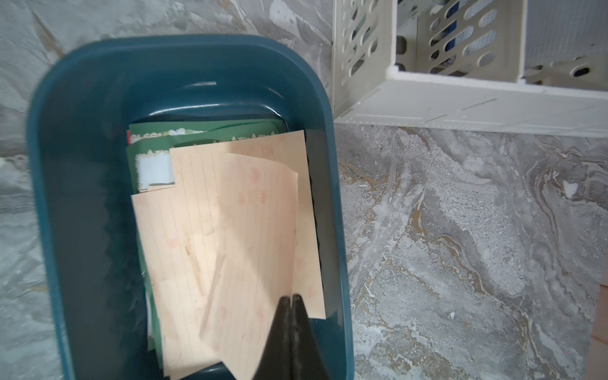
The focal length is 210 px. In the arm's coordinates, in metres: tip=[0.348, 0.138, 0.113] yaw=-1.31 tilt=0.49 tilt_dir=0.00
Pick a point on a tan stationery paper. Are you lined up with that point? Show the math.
Tan stationery paper: pixel (281, 148)
Where the gripper would land: (277, 245)
Gap right in the picture: about 0.001 m
Gap up in the picture: about 0.081 m
Picture right, in the arm's axes = (cos(yaw), sin(yaw)) = (cos(-1.31), sin(-1.31)) = (0.258, -0.966)
Picture up, in the arm's axes = (-sin(yaw), cos(yaw)) = (0.966, 0.258)
Move = gap right * picture right + gap up * picture up = 0.001 * (0.258, -0.966) + 0.081 * (0.966, 0.258) = (0.079, 0.020) m
Target = tip + move = (0.348, 0.138) + (0.079, 0.020) = (0.427, 0.158) m
Distance to move = sqrt(0.079^2 + 0.020^2) = 0.081 m
Lined up (within 0.02 m)? 0.081 >= 0.02, so no
